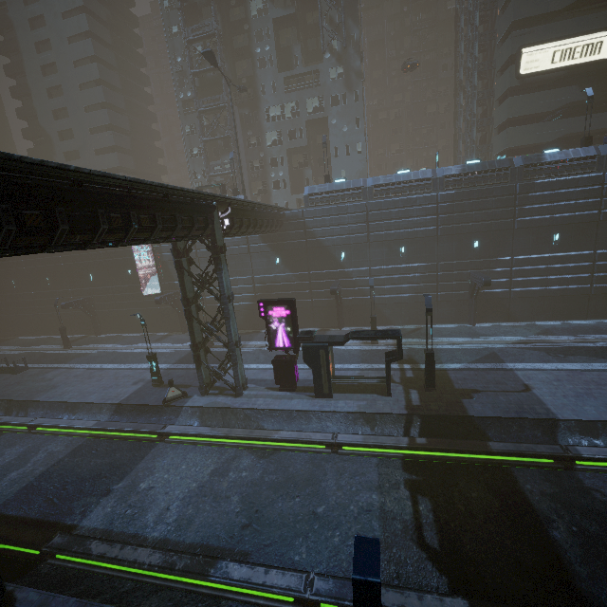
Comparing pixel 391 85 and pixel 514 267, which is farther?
pixel 391 85

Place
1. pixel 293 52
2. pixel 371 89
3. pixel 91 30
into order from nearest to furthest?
pixel 293 52
pixel 91 30
pixel 371 89

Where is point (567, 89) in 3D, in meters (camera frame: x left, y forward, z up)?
(-27.46, 31.55, 22.23)

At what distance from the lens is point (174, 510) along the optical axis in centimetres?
1297

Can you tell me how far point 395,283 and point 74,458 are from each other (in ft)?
87.8

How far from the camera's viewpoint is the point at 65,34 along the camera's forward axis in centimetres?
4388

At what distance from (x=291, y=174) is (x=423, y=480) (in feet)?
133

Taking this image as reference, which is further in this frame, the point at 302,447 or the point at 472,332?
the point at 472,332

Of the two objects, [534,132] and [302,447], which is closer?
[302,447]

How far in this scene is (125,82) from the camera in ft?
161

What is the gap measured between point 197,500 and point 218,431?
384cm

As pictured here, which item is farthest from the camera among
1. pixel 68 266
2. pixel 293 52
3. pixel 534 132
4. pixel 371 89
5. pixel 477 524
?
pixel 371 89

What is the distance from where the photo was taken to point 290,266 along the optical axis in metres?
30.8

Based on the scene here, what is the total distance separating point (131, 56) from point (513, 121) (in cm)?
5887

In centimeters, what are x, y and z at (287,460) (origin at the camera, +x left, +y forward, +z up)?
(78, 1516, -784)

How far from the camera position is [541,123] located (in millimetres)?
32719

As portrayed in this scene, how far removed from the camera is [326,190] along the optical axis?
93.8 feet

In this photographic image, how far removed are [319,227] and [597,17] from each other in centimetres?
3431

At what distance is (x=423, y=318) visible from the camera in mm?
29219

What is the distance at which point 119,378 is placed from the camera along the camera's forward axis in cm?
2425

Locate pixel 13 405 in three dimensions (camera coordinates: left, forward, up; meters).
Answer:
(21.39, 22.41, -7.53)

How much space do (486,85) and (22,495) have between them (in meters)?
59.0

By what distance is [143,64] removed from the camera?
53.3 metres
